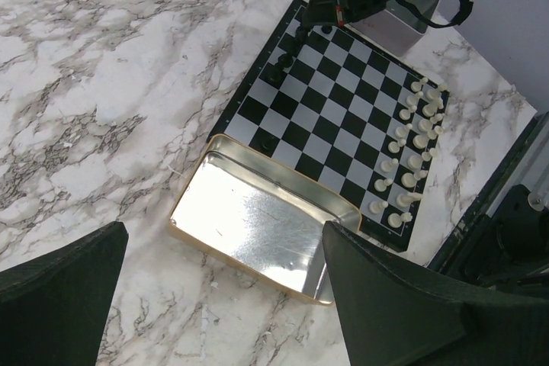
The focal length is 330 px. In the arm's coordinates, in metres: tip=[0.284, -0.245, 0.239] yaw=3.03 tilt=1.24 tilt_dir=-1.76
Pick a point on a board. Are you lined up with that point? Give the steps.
Board: pixel (318, 118)
Spot straight below the gripper: (183, 277)
Gap right in the picture: about 0.162 m
Gap up in the picture: about 0.203 m
Picture right, in the arm's axes = (cos(yaw), sin(yaw)) = (cos(3.03), sin(3.03)) = (-0.994, 0.111)
Picture up, in the arm's axes = (-sin(yaw), cos(yaw)) = (-0.111, -0.994)
Move = gap right * picture right + gap up * picture up = 0.162 * (-0.994, 0.111) + 0.203 * (-0.111, -0.994) = (-0.184, -0.184) m
Goal = tip + move = (0.284, -0.245) + (-0.184, -0.184) = (0.100, -0.429) m
Length of the move = sqrt((-0.184)^2 + (-0.184)^2) = 0.260 m
Lined up (within 0.02 m)? 0.260 >= 0.02, so no
